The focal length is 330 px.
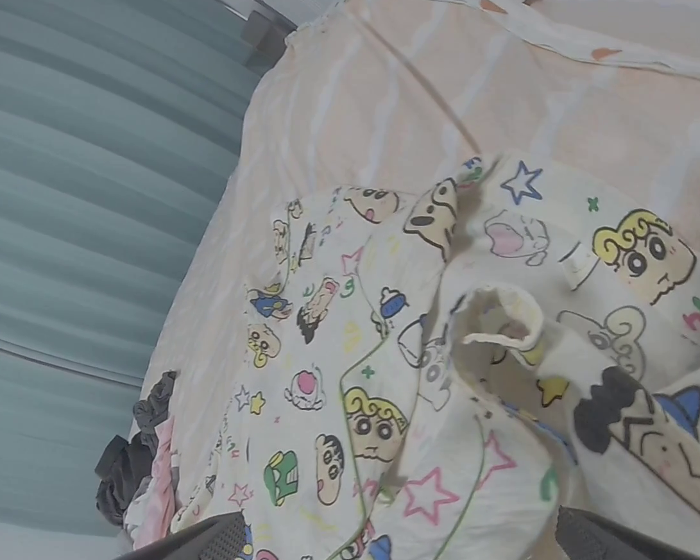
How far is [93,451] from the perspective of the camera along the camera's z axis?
1.53 meters

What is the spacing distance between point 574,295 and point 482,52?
19.7 cm

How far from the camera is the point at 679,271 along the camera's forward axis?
0.291 ft

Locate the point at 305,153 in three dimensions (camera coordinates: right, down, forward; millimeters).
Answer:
(-46, -129, 338)

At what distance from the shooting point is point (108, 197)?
1.25m

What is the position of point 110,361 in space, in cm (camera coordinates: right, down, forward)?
(-121.5, 34.9, 145.9)

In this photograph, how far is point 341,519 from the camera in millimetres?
180

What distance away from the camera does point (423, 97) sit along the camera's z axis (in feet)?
0.76

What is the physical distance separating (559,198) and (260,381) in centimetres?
29.9

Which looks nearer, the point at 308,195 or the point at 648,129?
the point at 648,129

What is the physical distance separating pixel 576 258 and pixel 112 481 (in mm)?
894

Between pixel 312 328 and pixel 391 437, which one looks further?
pixel 312 328

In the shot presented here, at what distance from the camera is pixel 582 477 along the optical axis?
0.08 m

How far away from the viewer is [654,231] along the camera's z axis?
0.10 meters

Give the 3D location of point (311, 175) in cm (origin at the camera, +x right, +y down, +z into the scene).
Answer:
(-3.9, -10.4, 33.2)

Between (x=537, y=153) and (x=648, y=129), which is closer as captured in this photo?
(x=648, y=129)

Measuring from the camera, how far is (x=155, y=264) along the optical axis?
1.42m

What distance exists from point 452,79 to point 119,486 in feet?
2.93

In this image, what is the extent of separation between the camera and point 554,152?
16.1cm

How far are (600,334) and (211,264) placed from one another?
0.86 m

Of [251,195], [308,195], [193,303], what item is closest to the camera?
[308,195]

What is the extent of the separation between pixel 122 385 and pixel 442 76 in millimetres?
1920

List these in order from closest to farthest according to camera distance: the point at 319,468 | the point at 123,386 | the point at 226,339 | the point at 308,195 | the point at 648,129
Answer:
1. the point at 648,129
2. the point at 319,468
3. the point at 308,195
4. the point at 226,339
5. the point at 123,386
